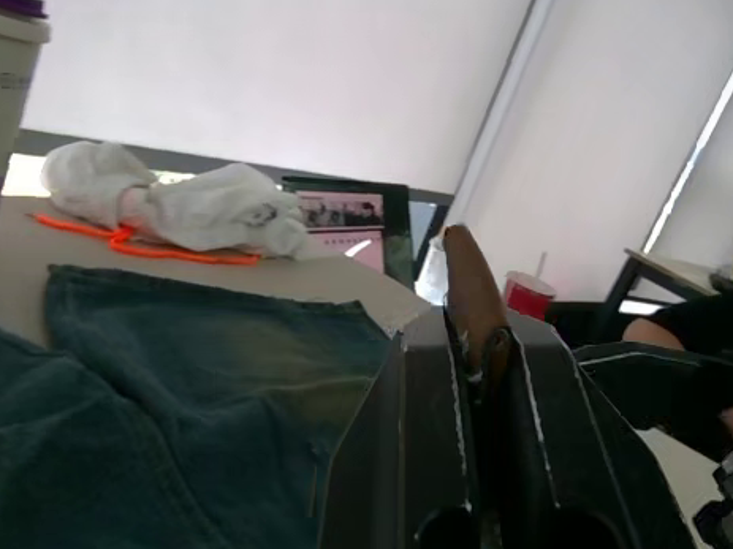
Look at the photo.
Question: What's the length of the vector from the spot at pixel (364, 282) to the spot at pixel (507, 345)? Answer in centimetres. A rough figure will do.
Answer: 66 cm.

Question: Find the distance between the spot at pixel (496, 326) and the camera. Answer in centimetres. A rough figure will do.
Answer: 8 cm.

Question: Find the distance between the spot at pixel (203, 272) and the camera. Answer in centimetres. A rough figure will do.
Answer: 59 cm.

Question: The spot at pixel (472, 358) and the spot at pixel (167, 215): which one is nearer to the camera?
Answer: The spot at pixel (472, 358).

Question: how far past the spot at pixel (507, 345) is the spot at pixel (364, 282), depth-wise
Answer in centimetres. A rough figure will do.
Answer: 66 cm.

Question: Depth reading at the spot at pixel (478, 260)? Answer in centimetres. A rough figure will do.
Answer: 9 cm.

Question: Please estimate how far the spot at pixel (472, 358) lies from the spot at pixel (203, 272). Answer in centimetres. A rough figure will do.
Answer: 53 cm.

